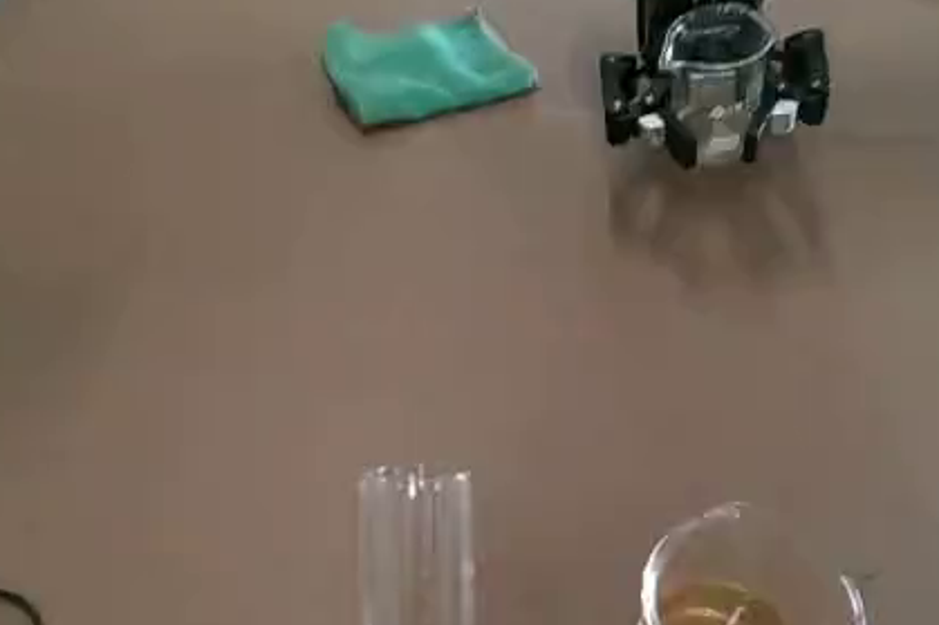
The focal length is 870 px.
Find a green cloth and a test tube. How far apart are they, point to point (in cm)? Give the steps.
Green cloth: at (417, 72), depth ≈ 65.9 cm
Test tube: at (417, 565), depth ≈ 13.3 cm
Gap in the image plane ≈ 28.9 cm
Depth gap = 65.9 − 13.3 = 52.6 cm
Straight-line distance = √(gap in the image plane² + depth gap²) = √(28.9² + 52.6²) = 60.0 cm
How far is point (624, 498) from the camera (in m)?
0.446
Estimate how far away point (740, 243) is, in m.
0.566
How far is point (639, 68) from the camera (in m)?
0.570
